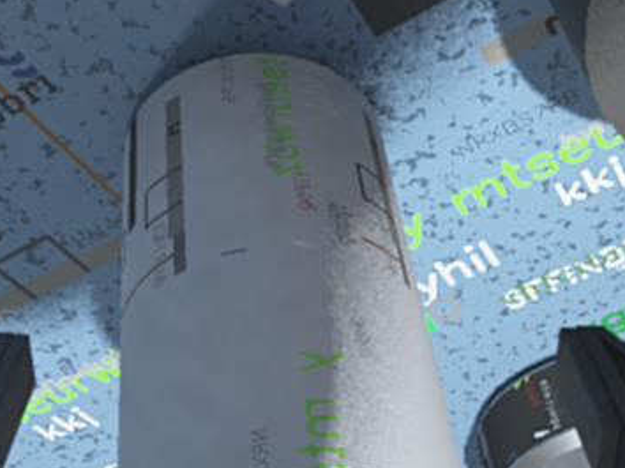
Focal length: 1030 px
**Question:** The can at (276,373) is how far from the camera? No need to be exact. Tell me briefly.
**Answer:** It's 178 mm away.

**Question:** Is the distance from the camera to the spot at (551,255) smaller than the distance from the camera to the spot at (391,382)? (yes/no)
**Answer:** no

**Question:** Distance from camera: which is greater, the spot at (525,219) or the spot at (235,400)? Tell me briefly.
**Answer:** The spot at (525,219), I'd say.

